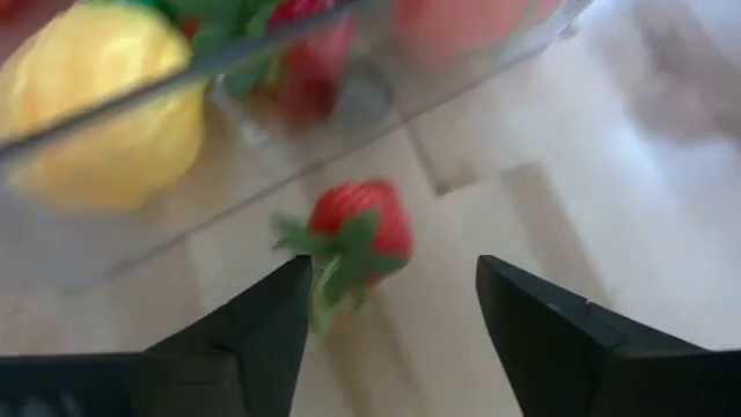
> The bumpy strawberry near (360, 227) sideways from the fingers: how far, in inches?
0.5 inches to the left, approximately.
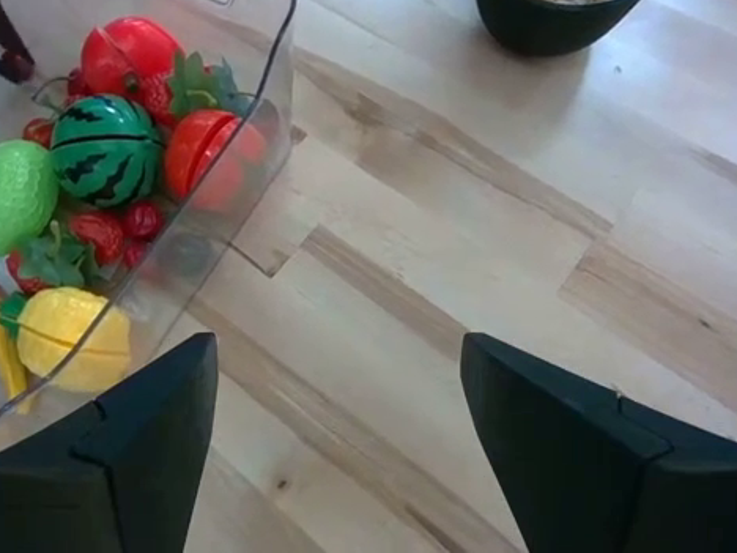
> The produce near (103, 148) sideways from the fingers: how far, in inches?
4.6 inches to the left, approximately.
